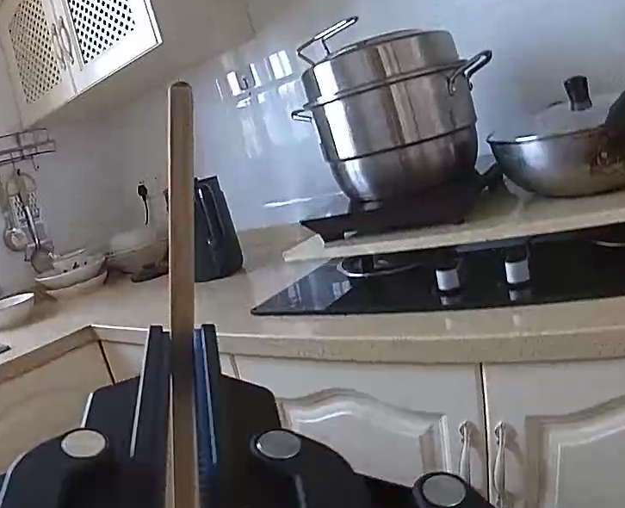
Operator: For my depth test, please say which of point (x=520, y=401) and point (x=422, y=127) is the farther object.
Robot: point (x=422, y=127)
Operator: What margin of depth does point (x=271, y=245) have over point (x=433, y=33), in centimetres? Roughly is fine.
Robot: 61 cm
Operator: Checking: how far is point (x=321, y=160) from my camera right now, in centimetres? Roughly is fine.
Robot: 135 cm
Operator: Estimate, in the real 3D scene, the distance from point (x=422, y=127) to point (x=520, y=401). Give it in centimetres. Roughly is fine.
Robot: 42 cm
